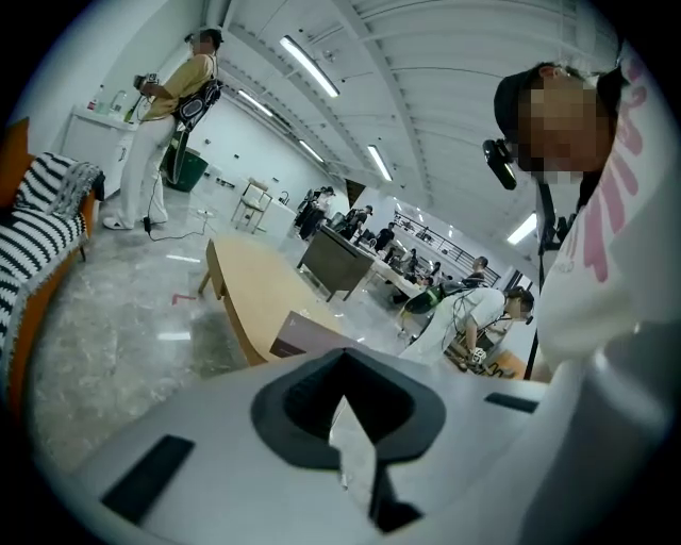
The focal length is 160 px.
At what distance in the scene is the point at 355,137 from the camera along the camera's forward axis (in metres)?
2.975

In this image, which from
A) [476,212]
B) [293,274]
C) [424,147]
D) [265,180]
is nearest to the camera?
[293,274]

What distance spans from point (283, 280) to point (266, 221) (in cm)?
222.2

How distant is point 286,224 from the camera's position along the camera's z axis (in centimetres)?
292.0

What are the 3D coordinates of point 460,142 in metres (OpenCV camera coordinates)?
(1.630, -1.757, 1.475)

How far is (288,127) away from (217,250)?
478.8 centimetres

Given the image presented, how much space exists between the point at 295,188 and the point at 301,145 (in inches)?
52.98

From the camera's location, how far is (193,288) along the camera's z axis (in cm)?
83.6

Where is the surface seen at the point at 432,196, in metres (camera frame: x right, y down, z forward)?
(2.247, -1.830, 3.315)

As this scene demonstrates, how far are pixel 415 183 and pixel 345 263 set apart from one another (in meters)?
3.041

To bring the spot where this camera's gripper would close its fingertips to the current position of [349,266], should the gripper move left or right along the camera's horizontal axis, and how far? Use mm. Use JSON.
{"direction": "right", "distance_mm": 107}

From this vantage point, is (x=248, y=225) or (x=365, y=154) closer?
(x=248, y=225)

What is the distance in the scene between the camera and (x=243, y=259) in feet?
2.473

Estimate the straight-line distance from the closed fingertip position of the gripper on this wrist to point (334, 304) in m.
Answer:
1.859

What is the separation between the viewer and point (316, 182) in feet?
15.595

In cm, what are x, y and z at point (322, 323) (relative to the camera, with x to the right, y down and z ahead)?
(-7.7, 24.1, 72.9)

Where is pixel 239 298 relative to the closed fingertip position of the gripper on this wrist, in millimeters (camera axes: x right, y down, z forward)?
(-371, 44, 414)

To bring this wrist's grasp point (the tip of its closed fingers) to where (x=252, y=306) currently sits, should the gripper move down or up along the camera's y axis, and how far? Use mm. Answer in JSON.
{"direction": "down", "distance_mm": 72}

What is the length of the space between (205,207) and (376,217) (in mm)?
3851

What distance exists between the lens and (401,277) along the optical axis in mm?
2804

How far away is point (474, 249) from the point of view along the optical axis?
11.325ft

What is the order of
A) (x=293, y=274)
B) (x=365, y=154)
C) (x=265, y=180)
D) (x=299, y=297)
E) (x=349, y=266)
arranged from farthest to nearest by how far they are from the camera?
1. (x=265, y=180)
2. (x=365, y=154)
3. (x=349, y=266)
4. (x=293, y=274)
5. (x=299, y=297)

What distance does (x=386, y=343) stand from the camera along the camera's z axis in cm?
187.4

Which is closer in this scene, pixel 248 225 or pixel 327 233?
pixel 327 233

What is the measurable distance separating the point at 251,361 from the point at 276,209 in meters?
2.707

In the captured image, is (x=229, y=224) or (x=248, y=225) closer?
(x=229, y=224)

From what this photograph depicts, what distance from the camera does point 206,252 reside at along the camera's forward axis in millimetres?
748
